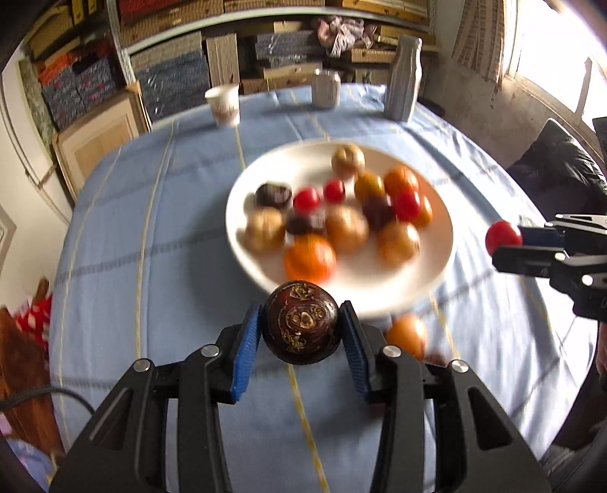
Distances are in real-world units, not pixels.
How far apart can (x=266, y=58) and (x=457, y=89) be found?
126.9cm

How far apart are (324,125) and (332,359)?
0.413 m

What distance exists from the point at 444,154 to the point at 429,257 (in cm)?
25.5

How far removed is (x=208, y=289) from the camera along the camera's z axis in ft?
0.746

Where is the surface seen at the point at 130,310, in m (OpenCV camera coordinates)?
(-0.196, 0.069, 0.210)

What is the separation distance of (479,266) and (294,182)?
0.266m

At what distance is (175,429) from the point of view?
14.4cm

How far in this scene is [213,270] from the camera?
0.239 m

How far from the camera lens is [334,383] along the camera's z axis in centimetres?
17.5

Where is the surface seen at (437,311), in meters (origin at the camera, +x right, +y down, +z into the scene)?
(0.141, 0.063, 0.205)

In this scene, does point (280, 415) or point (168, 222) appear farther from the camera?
point (168, 222)

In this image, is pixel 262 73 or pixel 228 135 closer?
pixel 228 135

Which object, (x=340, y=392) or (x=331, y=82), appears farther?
(x=331, y=82)

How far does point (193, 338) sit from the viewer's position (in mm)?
198

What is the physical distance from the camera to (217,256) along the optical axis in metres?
0.250

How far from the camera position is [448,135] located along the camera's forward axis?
1.313 feet

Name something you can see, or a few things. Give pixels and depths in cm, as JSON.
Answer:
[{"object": "dark carved ball", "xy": [301, 322], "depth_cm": 10.1}, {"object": "plate", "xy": [429, 281], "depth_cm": 19.2}]

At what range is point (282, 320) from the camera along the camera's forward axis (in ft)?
0.336
